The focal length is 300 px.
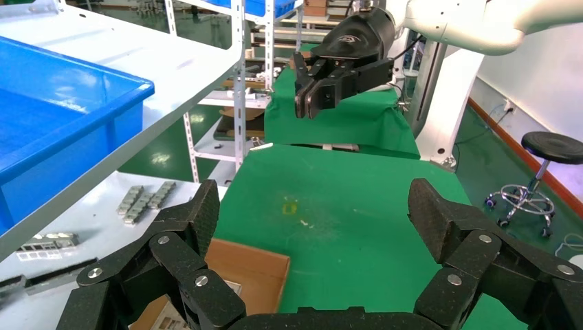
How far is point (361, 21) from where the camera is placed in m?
0.354

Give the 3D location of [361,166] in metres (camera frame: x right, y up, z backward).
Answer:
(0.200, 0.006, -0.861)

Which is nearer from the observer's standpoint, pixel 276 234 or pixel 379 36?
pixel 379 36

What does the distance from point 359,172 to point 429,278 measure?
1.149ft

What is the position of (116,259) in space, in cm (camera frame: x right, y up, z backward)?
(-5.8, -3.0, -9.8)

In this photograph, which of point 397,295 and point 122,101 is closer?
point 122,101

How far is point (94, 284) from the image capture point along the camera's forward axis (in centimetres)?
8.7

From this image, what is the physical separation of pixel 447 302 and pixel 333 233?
568mm

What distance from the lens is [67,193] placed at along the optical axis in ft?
0.957

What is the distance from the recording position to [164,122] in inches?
17.10

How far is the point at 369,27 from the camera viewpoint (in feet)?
1.141

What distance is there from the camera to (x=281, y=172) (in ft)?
2.666

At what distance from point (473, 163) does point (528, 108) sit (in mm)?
762

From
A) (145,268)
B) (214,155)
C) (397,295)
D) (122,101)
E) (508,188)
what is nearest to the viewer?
(145,268)

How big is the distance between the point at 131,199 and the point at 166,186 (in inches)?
3.91

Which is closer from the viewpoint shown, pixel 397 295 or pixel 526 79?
pixel 397 295

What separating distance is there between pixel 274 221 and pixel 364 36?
0.428m

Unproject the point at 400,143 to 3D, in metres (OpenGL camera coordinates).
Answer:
(0.492, 0.116, -1.360)

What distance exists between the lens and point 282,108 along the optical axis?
1360 millimetres

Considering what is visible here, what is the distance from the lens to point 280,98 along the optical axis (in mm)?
1342

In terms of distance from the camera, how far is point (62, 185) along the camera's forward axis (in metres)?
0.292

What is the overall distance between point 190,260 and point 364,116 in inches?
52.07

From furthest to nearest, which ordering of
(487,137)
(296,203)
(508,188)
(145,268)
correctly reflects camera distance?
(487,137) > (508,188) > (296,203) > (145,268)
